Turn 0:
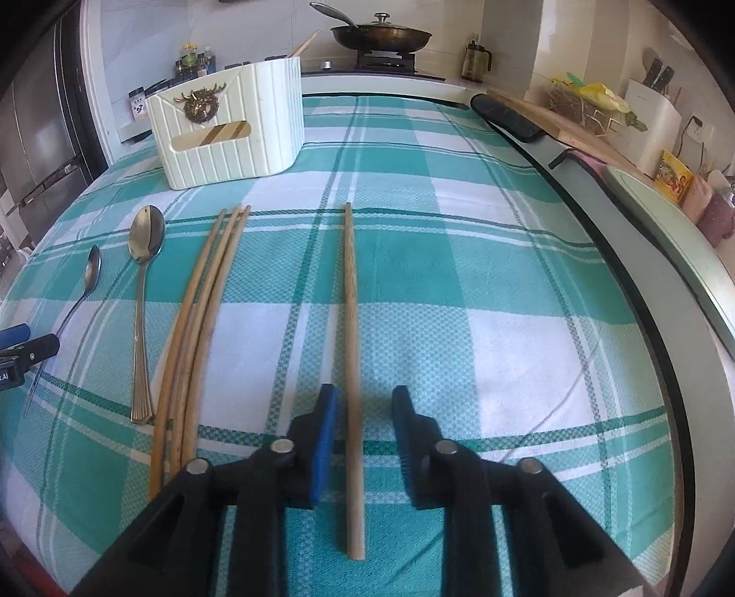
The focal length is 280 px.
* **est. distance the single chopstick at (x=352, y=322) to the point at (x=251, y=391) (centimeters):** 6.3
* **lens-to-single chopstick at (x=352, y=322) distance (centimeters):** 15.0
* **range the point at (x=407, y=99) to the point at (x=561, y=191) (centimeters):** 44.5
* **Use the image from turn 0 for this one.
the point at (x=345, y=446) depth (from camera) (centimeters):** 11.4
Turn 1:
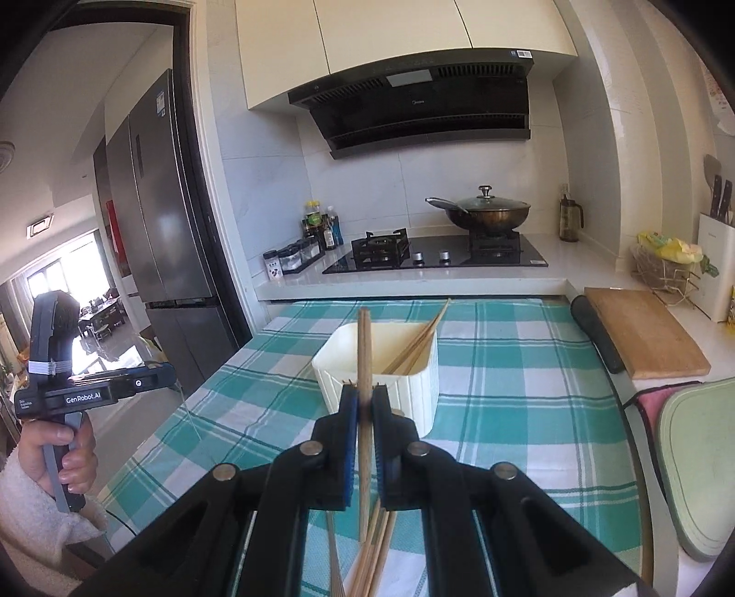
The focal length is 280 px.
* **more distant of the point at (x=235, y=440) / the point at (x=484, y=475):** point at (x=235, y=440)
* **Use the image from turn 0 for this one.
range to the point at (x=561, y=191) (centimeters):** 26.2
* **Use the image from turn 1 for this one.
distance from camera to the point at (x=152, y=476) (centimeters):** 34.0
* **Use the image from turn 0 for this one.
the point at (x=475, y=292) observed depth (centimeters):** 16.6
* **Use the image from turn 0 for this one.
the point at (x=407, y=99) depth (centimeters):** 50.2
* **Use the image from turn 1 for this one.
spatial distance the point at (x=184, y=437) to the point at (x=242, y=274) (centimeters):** 63.4
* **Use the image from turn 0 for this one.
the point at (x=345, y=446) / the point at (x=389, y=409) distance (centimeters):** 2.6
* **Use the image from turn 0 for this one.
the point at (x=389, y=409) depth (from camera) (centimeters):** 12.4
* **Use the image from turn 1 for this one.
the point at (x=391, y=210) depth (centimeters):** 125.3
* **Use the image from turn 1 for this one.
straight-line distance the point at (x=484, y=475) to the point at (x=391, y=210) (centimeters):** 130.9
